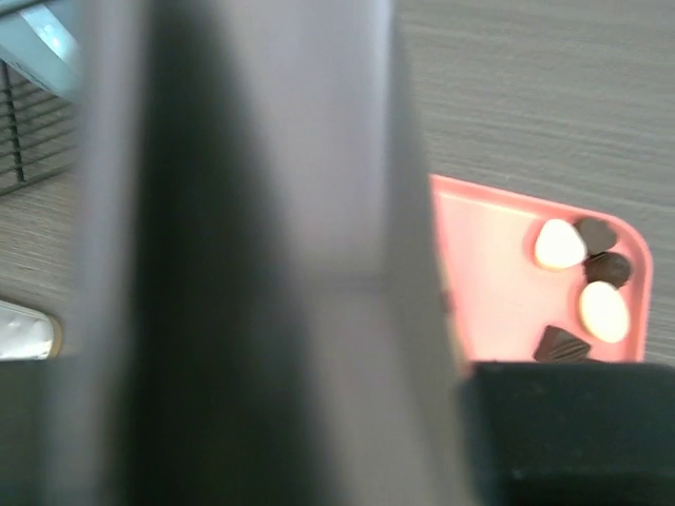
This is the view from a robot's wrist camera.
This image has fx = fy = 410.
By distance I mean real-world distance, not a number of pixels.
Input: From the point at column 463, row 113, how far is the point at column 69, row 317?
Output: about 34.6 cm
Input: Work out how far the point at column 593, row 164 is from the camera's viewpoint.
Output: about 31.2 cm
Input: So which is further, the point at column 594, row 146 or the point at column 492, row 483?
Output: the point at column 594, row 146
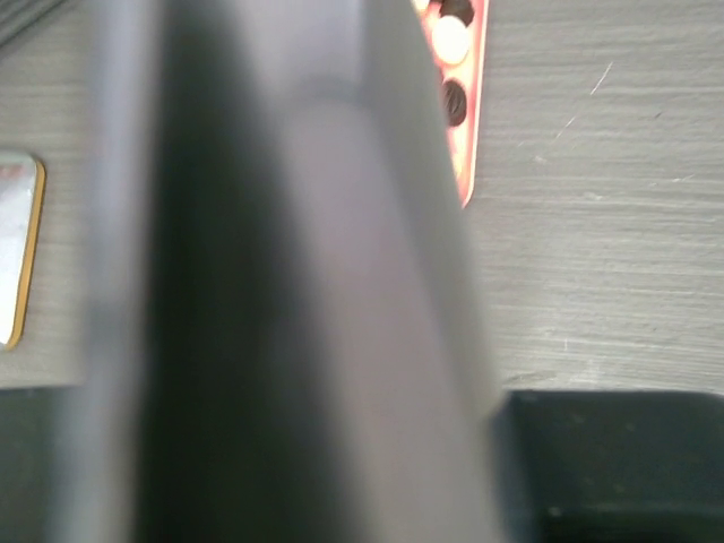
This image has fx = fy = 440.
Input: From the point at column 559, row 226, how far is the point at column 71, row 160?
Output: about 43.0 cm
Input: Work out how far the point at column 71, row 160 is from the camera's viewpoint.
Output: about 40.7 cm
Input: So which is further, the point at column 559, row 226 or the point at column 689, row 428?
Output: the point at column 559, row 226
